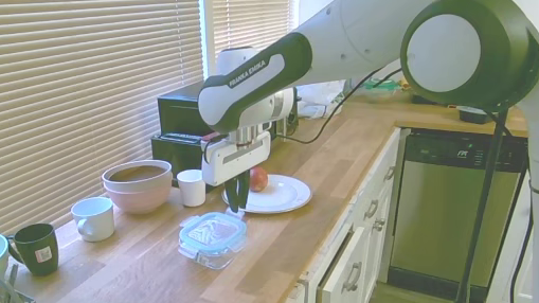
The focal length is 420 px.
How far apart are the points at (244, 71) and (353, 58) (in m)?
0.16
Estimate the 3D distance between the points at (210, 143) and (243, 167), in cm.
11.3
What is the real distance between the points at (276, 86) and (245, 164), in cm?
31.6
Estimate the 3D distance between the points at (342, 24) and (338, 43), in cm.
2.3
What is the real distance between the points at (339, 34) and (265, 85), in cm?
12.1
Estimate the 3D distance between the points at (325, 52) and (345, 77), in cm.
5.5
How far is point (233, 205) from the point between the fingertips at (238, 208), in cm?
1.8
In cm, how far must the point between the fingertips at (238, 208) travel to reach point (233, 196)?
4.0
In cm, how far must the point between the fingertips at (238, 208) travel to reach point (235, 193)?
5.1
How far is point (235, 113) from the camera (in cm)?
66.8
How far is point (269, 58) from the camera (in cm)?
58.3
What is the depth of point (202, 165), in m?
0.84
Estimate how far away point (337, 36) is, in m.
0.52
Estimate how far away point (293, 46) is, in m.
0.55
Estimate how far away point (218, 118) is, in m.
0.69
